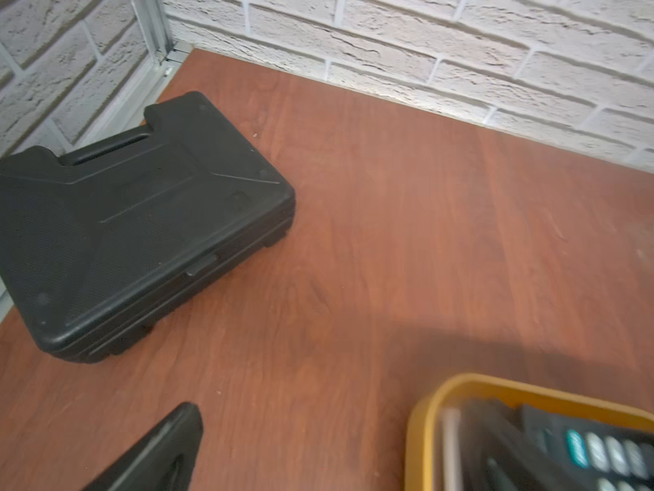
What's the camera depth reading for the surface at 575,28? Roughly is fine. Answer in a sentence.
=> The distance between the lens and the surface at 575,28 is 0.42 m.
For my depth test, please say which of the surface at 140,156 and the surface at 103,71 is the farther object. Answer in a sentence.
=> In this photo, of the surface at 140,156 and the surface at 103,71, the more distant one is the surface at 103,71.
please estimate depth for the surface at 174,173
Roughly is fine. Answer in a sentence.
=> The distance between the lens and the surface at 174,173 is 0.28 m.
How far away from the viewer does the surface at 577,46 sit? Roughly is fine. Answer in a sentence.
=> The z-distance from the camera to the surface at 577,46 is 0.43 m.
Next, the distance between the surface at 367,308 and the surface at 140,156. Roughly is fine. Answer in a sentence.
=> The surface at 367,308 and the surface at 140,156 sit about 0.28 m from each other.
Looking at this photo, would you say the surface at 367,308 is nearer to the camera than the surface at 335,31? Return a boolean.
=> true
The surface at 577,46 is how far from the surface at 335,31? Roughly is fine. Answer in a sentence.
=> A string stretched from the surface at 335,31 to the surface at 577,46 would measure 0.39 m.
